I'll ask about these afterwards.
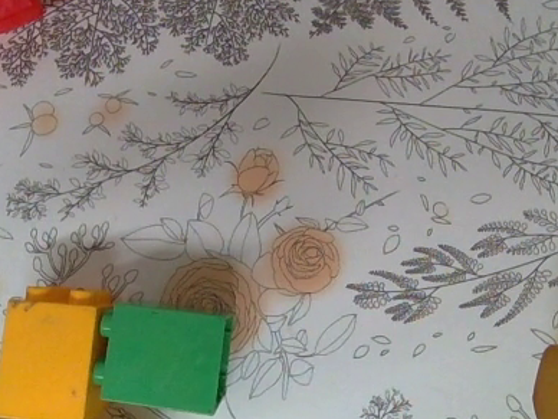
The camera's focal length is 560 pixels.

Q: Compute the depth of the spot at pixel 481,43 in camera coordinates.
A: 233 mm
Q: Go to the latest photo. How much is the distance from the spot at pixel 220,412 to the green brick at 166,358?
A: 42 mm
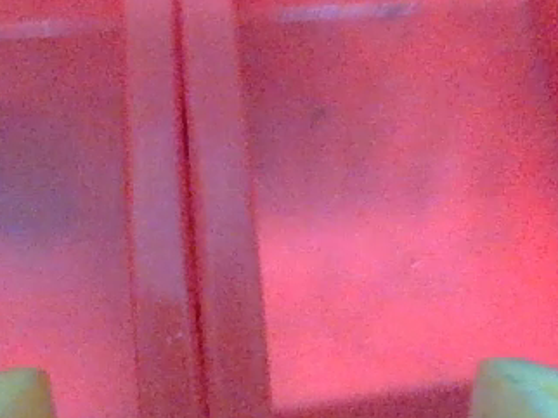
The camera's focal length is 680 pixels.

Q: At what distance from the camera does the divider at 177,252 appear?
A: 112 mm
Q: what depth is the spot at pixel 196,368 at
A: 110 mm
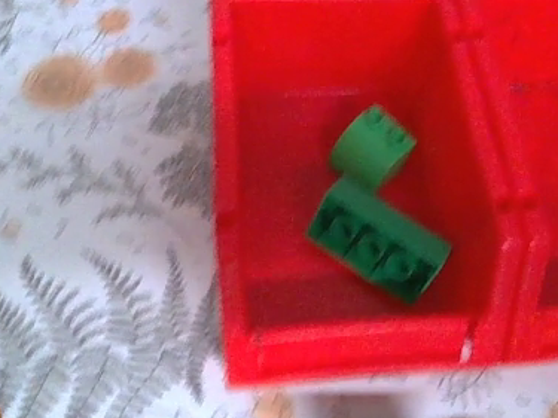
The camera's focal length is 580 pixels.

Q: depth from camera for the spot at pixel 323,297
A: 290 mm
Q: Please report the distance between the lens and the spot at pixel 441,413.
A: 275 mm
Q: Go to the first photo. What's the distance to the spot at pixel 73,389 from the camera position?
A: 187 mm
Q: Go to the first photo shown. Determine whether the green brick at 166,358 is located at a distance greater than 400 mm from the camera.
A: No
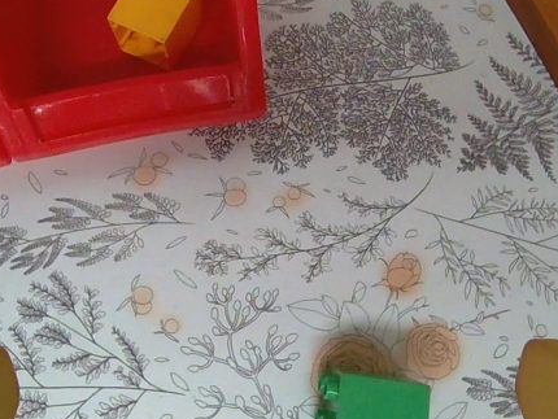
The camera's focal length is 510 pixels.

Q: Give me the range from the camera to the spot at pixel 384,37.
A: 284 mm
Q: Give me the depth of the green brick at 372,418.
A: 215 mm
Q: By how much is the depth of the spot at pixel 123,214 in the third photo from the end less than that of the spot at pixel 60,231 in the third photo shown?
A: 115 mm
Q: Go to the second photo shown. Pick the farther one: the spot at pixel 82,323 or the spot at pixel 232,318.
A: The spot at pixel 82,323
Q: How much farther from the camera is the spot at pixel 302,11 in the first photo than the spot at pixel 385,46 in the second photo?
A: 33 mm
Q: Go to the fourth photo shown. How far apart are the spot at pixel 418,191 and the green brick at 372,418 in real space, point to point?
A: 115 mm
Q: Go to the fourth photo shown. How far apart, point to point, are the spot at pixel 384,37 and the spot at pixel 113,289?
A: 200 mm
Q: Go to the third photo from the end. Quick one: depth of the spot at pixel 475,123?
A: 203 mm
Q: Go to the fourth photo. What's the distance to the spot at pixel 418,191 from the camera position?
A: 268 mm
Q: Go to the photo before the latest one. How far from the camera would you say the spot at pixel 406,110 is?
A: 328 mm
